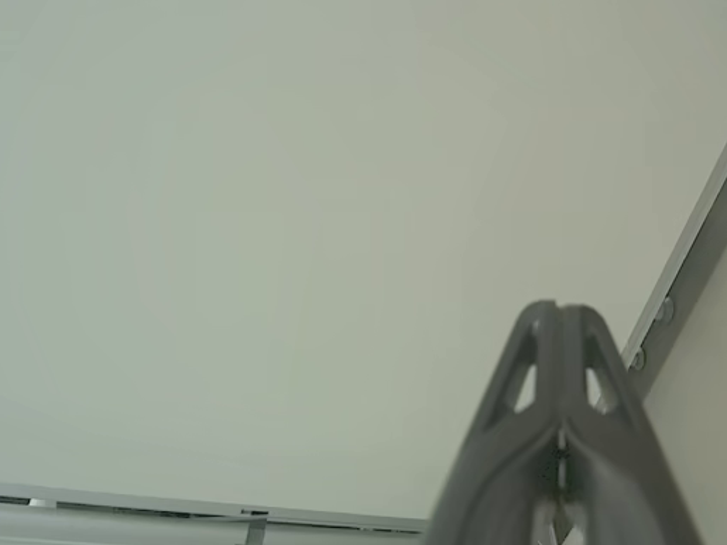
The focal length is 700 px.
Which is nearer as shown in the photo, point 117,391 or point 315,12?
point 315,12

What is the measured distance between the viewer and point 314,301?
82.4 cm

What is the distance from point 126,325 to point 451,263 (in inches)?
14.24

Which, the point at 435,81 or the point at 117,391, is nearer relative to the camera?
the point at 435,81

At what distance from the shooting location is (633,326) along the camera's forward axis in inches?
32.42

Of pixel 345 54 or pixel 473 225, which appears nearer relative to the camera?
pixel 345 54

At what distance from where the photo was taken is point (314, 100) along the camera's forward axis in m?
0.701

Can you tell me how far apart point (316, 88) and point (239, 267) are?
22.1 cm

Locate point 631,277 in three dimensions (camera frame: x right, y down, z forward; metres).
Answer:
(0.319, 0.007, 0.787)

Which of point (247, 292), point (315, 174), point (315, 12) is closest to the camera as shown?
point (315, 12)

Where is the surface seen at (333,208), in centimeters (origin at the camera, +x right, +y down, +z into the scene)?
(-2.8, -6.8, 76.0)

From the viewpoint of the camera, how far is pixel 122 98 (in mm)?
705

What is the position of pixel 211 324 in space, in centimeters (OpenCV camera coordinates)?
(-16.4, 5.8, 84.4)

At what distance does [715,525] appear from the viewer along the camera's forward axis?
0.708 metres

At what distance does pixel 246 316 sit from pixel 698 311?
550mm

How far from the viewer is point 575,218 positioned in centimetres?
74.9

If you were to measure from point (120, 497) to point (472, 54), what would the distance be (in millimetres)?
727

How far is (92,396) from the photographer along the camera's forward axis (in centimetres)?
89.9

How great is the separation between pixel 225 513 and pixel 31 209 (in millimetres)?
479

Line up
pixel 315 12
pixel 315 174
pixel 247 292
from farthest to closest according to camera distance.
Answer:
pixel 247 292 → pixel 315 174 → pixel 315 12

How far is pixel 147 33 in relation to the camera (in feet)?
2.213

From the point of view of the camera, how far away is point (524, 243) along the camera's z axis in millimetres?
769

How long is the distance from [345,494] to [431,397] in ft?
0.685
